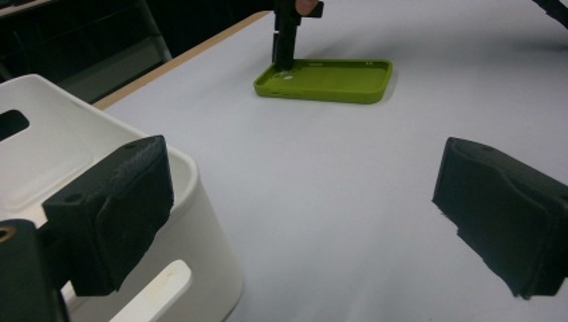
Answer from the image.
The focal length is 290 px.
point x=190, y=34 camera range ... 2.357 m
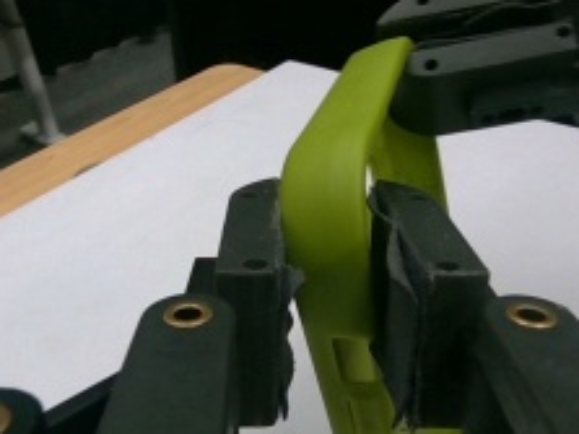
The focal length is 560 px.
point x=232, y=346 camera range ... 0.070 m
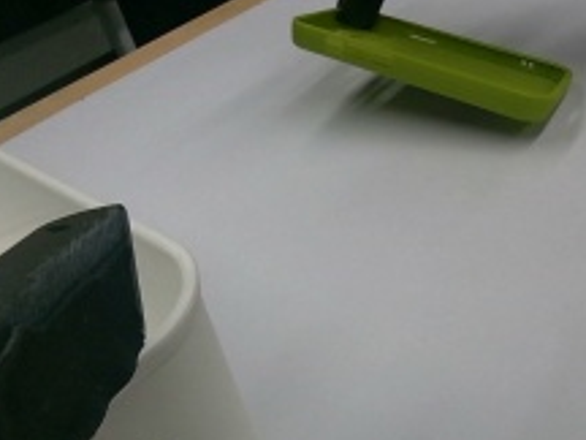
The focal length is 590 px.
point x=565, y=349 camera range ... 0.192 m
